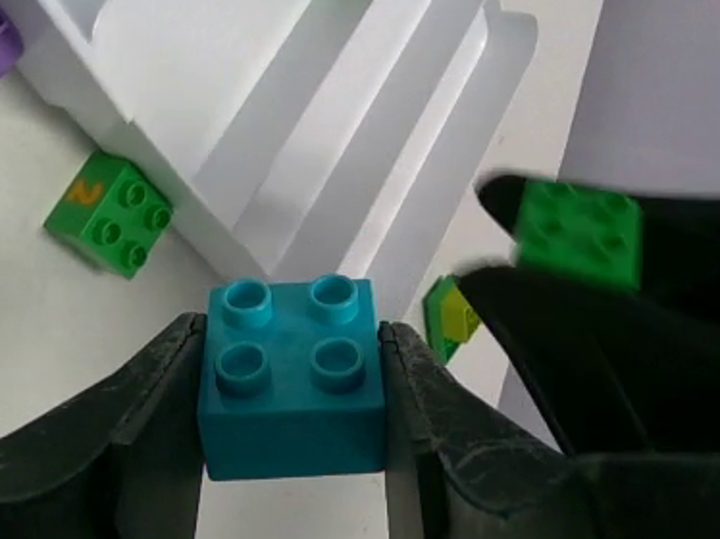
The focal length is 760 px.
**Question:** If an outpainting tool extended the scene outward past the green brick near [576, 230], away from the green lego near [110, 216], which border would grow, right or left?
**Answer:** right

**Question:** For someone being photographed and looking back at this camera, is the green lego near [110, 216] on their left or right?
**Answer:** right

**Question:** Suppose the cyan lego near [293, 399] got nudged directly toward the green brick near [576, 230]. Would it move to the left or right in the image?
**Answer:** right

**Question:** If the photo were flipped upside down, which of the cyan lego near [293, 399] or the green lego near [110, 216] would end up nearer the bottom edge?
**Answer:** the green lego

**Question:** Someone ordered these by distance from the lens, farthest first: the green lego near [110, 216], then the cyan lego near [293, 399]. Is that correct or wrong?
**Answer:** correct

